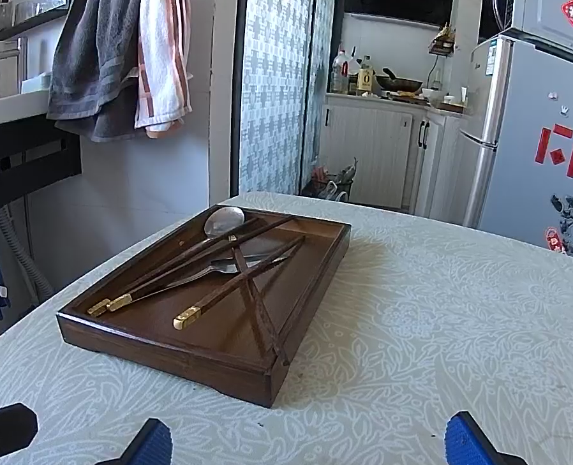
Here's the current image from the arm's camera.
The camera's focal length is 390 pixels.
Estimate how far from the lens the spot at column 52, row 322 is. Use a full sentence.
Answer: The spot at column 52, row 322 appears at a camera distance of 11.5 in.
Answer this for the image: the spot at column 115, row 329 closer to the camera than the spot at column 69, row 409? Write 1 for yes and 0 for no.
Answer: 0
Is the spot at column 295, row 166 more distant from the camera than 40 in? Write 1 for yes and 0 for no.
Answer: 1
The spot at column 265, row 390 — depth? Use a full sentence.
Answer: Relative to the camera, the spot at column 265, row 390 sits at a depth of 8.5 in.
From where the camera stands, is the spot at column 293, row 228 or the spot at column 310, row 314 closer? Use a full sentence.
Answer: Of the spot at column 310, row 314 and the spot at column 293, row 228, the one nearer the lens is the spot at column 310, row 314.
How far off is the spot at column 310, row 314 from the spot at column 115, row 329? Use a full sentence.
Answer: The distance separating the spot at column 115, row 329 and the spot at column 310, row 314 is roughly 6.0 in.
